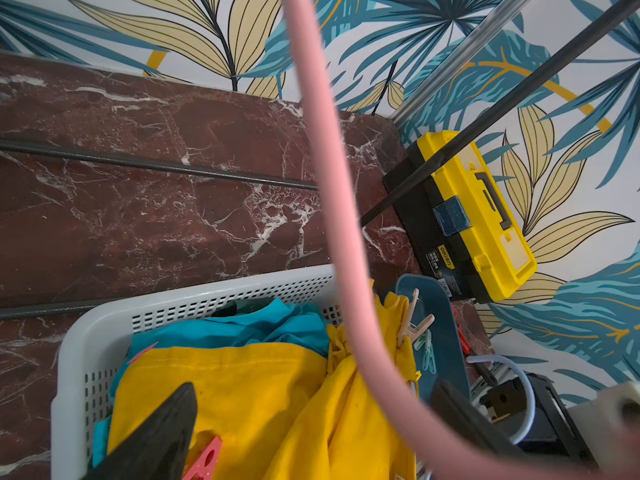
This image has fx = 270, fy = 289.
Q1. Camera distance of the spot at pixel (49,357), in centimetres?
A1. 27.4 cm

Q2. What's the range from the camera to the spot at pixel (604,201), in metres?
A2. 0.552 m

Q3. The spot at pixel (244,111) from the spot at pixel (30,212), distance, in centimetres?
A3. 36.4 cm

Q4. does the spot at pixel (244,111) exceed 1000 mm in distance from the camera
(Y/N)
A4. N

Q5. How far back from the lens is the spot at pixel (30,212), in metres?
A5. 0.305 m

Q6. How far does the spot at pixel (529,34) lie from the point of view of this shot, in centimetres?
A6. 61.3 cm

